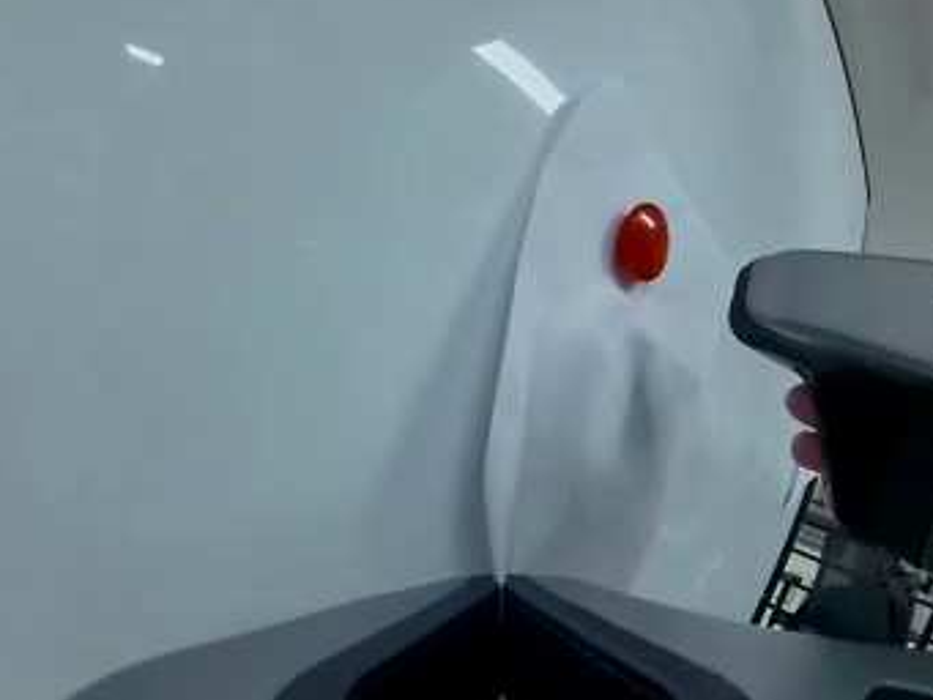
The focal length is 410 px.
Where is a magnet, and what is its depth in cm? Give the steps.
Location: (641, 244)
Edge pixels: (641, 206), (641, 283)
Span in pixels = 283 - 206 = 77 px
True span: about 2.7 cm
Distance from the camera = focal length * true span / span in pixels = 410 * 2.7 / 77 = 14.4 cm
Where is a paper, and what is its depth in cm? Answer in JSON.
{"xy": [584, 397], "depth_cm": 14.3}
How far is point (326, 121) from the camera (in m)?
0.076
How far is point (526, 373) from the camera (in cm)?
13.2
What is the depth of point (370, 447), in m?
0.098
